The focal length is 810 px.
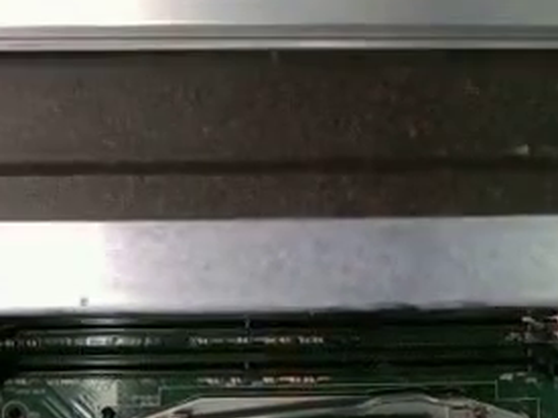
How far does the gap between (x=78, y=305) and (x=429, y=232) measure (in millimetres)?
25

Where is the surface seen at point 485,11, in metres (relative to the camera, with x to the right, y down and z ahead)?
(0.060, -0.057, 0.225)

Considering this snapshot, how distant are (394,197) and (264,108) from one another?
11 mm

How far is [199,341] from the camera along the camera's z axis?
208 millimetres

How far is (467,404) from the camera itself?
0.202 meters

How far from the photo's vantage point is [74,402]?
0.696 feet

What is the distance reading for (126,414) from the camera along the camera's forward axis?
0.211 meters

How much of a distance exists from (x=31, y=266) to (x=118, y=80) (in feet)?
0.048

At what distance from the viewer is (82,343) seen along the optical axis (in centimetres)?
21.0

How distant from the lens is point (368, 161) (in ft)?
0.184

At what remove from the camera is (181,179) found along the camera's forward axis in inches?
2.26

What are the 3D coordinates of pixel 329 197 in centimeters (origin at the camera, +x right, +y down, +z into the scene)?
(0.4, -0.1, 5.7)

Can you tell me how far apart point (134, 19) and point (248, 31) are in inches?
1.29

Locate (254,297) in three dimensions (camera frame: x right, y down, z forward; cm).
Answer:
(-0.2, 0.6, 5.8)

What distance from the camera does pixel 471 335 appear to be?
0.202 metres

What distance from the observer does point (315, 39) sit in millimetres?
231

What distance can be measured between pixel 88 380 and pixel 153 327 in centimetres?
2.2
